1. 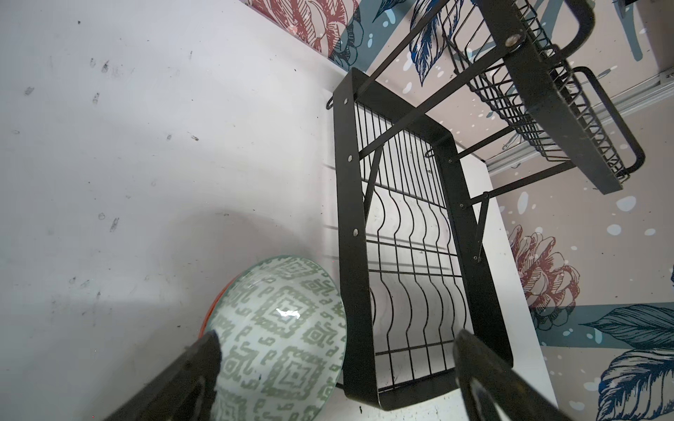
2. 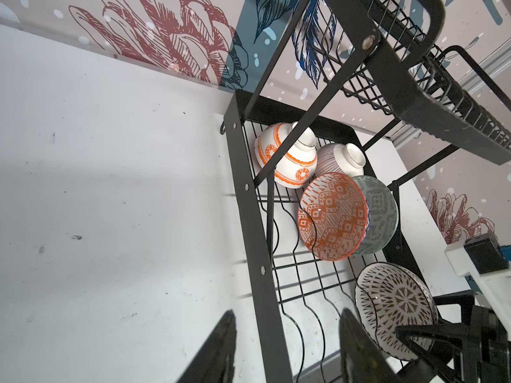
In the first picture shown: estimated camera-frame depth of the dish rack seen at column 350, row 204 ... 11.4 in.
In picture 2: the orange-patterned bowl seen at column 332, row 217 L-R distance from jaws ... Right 3.1 in.
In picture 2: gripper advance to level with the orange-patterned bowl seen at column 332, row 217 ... 9.5 in.
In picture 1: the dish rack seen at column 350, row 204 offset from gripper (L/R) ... Right 0.8 in.
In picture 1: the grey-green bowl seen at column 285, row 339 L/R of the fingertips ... Left.
